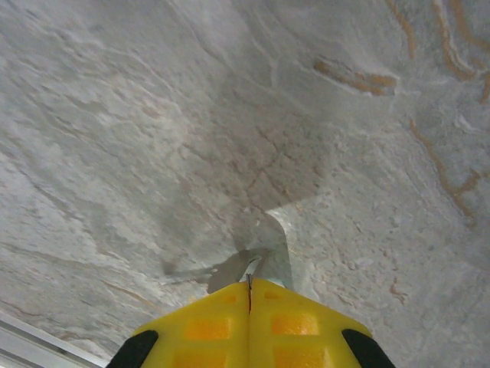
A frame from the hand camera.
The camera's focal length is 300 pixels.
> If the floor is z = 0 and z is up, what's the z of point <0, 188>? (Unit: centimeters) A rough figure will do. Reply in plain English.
Measured up from the floor, point <0, 188> is at 0 centimetres.
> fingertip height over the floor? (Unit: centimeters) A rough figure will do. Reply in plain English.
The fingertips are 3 centimetres off the floor.
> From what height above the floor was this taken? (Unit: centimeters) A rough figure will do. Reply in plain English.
The lens's height over the floor is 9 centimetres.
